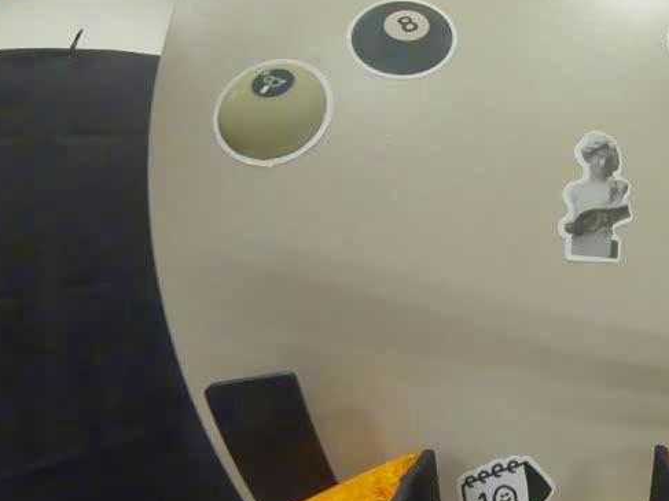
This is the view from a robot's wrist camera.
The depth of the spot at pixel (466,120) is 0.165 m.
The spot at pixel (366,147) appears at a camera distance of 0.164 m.
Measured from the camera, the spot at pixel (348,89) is 0.165 m away.
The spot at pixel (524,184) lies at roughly 0.163 m from the camera.
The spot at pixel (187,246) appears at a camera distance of 0.159 m.
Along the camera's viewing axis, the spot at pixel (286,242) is 0.160 m out.
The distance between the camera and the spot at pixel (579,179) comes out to 0.162 m.
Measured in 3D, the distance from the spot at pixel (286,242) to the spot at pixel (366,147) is 0.049 m.
